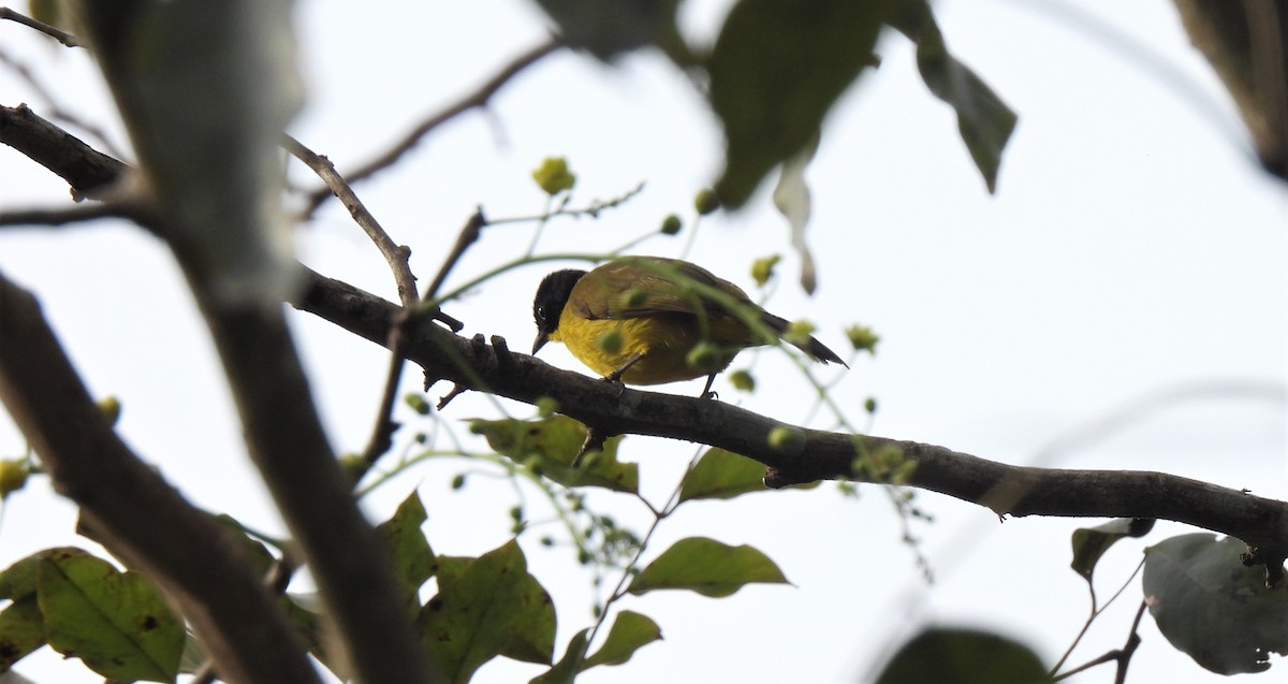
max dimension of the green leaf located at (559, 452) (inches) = 3.6
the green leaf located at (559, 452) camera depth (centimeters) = 96.8
